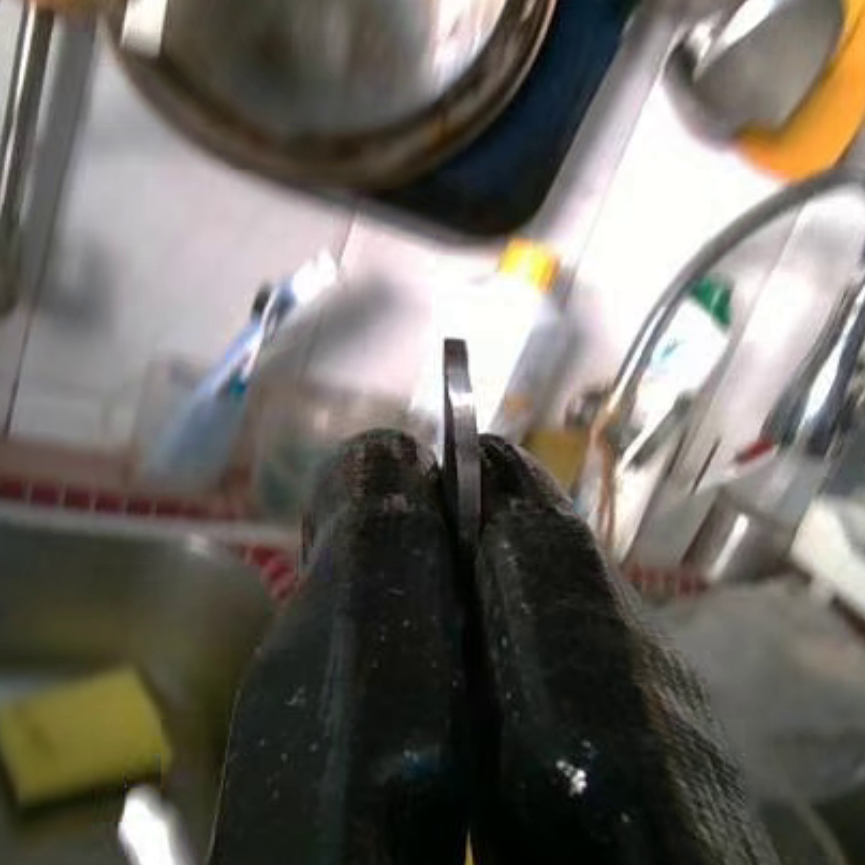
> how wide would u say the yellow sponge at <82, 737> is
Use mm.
~93 millimeters
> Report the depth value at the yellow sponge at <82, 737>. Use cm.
~52.5 centimeters
